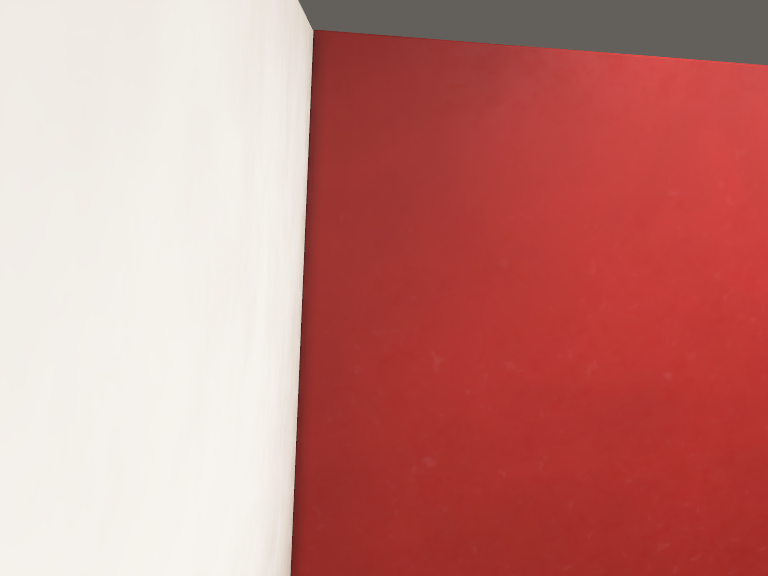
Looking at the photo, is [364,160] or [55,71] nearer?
[55,71]

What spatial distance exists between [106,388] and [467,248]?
160.0 cm

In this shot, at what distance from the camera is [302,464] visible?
6.558ft

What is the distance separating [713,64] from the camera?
1.77 m

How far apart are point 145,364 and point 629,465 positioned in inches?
76.58

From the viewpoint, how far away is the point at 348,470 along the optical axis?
201.1cm

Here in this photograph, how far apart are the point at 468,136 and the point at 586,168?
32.3 centimetres

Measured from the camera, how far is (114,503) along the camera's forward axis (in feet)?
1.07

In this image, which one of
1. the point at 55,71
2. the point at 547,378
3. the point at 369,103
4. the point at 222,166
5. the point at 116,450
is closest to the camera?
the point at 55,71

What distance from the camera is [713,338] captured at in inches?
77.17

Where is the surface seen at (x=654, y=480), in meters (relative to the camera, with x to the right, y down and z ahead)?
(0.800, 0.570, 2.066)

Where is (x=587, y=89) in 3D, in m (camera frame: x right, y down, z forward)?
(0.516, -0.503, 1.771)

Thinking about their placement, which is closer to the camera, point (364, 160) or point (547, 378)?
point (364, 160)

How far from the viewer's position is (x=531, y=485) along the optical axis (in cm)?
205.1

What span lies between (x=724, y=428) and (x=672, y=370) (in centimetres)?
25.3

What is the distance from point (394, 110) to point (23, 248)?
1.61 metres

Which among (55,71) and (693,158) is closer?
(55,71)

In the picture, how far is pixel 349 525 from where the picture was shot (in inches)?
80.96

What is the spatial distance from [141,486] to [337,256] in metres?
1.49

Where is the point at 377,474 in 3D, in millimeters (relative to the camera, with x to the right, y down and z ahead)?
(-19, 539, 2018)

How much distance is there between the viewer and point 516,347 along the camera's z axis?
1.94 metres

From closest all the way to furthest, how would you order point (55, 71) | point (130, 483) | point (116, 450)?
1. point (55, 71)
2. point (116, 450)
3. point (130, 483)

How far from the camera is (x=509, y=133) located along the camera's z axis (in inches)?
70.45
